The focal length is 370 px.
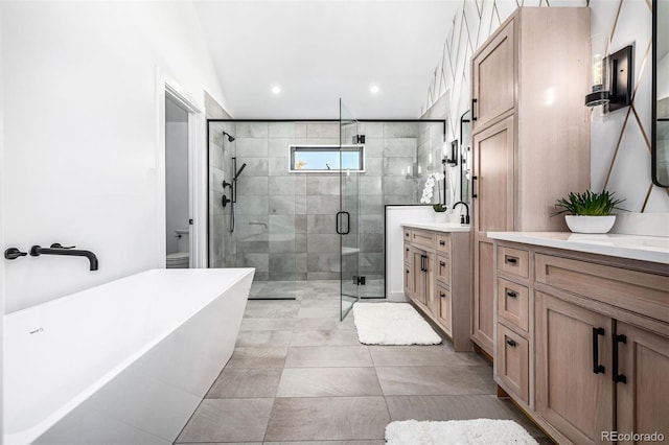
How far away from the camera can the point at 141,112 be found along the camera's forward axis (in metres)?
2.68

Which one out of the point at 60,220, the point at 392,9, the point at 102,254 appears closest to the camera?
the point at 60,220

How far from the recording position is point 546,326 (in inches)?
58.4

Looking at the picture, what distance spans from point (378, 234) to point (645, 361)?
3.19 m

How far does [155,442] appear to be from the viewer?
1315 millimetres

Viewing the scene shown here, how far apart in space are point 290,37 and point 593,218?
3.64 metres

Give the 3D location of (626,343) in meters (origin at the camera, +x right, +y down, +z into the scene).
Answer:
(0.88, 0.36, 1.11)

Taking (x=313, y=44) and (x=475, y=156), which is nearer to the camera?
(x=475, y=156)

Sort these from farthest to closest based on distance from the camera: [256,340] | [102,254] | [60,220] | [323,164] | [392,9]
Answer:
[323,164], [392,9], [256,340], [102,254], [60,220]

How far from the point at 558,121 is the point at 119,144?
103 inches

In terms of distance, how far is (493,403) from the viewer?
185 cm

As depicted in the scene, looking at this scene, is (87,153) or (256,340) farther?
(256,340)

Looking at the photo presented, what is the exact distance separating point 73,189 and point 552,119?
2587 millimetres

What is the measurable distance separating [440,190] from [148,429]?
137 inches

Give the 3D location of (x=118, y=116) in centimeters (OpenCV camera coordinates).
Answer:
(-141, -69, 240)

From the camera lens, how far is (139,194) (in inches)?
104

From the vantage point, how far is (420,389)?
2008 mm

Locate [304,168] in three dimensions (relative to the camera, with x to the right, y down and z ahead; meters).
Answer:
(-0.41, -0.73, 5.00)

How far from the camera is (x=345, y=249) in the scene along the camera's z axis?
12.3 feet

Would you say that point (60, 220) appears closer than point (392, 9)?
Yes

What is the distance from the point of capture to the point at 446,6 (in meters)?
3.75

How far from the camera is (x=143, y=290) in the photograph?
7.55 ft

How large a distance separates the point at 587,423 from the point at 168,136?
5599 mm
